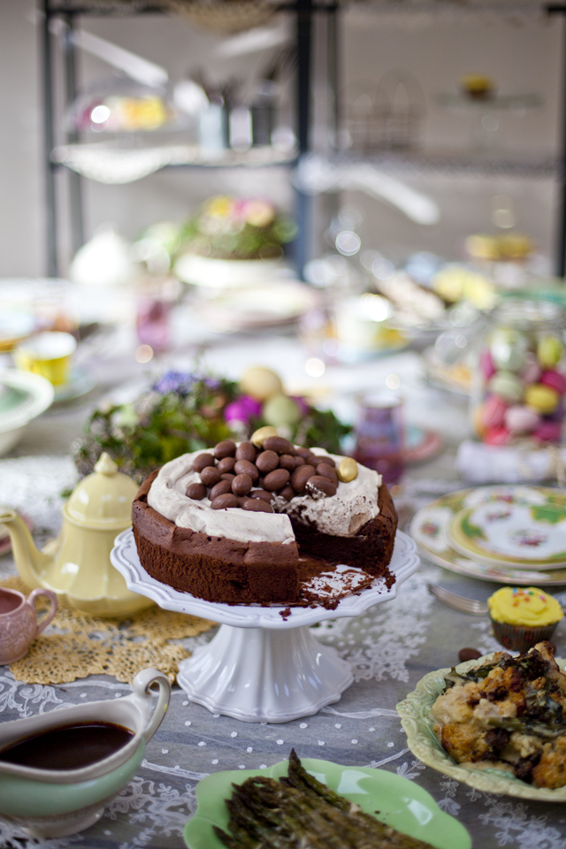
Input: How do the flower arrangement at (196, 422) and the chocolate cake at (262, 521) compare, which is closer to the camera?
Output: chocolate cake
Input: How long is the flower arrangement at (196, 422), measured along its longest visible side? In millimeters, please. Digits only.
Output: 313
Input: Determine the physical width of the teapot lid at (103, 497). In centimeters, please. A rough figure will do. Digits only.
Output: 7
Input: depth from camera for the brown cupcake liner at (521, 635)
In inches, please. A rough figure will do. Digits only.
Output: 47
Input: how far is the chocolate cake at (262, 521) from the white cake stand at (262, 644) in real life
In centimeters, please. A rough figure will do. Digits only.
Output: 13
